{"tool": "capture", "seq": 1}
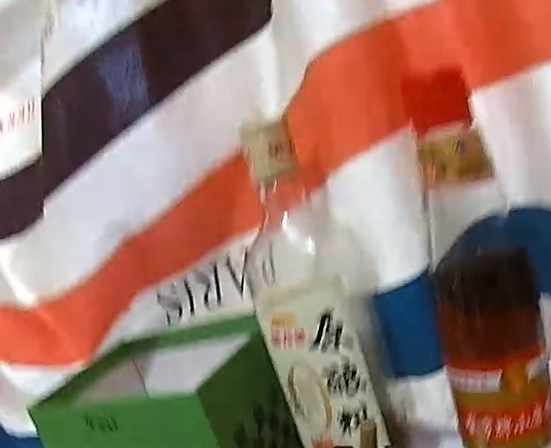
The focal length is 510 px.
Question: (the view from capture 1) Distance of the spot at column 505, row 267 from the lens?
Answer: Around 24.9 cm.

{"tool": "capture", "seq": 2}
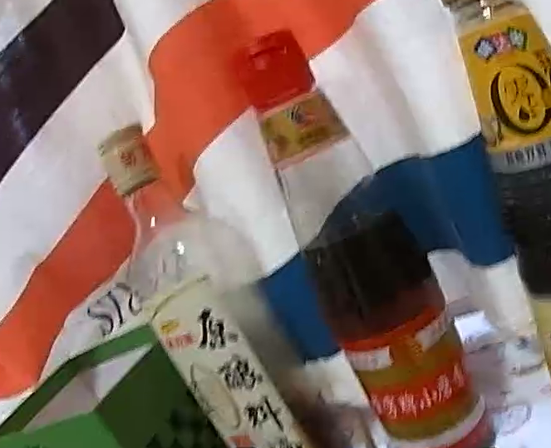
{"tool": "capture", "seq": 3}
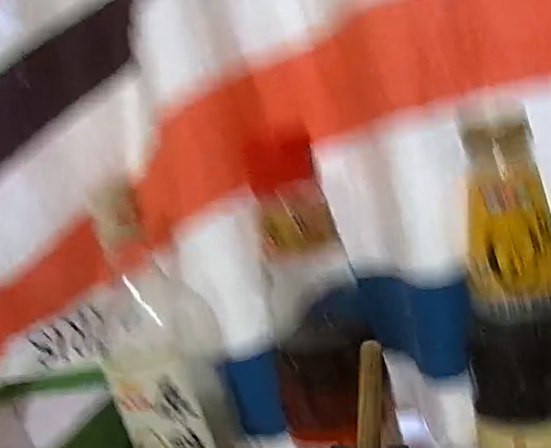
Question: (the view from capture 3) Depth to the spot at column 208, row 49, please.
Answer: Maybe 27.3 cm.

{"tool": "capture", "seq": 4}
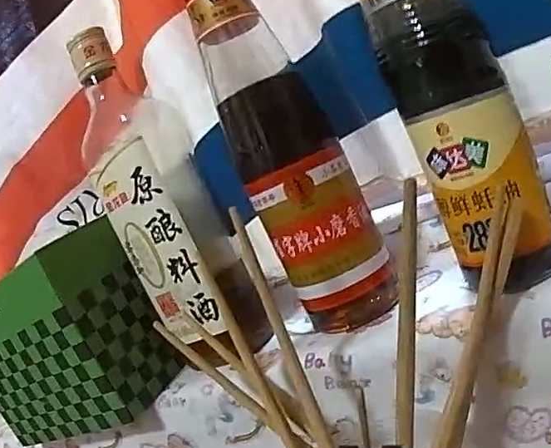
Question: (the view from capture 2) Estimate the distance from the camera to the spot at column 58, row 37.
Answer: Somewhere near 33.0 cm.

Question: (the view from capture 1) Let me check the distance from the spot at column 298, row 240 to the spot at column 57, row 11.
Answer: Roughly 23.1 cm in a straight line.

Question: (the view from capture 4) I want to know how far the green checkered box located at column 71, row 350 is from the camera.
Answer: Roughly 32.1 cm from the viewpoint.

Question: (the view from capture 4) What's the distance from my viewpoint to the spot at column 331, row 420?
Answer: The camera is 28.3 cm from the spot at column 331, row 420.

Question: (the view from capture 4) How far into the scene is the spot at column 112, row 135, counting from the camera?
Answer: Its depth is about 32.8 cm.

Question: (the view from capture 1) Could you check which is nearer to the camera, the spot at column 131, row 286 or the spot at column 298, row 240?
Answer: The nearer one is the spot at column 298, row 240.

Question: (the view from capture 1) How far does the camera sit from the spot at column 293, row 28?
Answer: Maybe 29.9 cm.

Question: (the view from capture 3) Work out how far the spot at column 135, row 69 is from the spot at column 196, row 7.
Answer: Approximately 8.8 cm.

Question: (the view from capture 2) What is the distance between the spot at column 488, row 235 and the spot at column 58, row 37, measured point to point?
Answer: Estimated: 31.4 cm.

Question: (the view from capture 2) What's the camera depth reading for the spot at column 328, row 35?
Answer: Roughly 27.1 cm.

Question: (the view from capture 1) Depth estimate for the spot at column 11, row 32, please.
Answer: Close to 40.5 cm.

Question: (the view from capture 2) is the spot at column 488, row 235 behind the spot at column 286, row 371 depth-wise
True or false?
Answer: False.

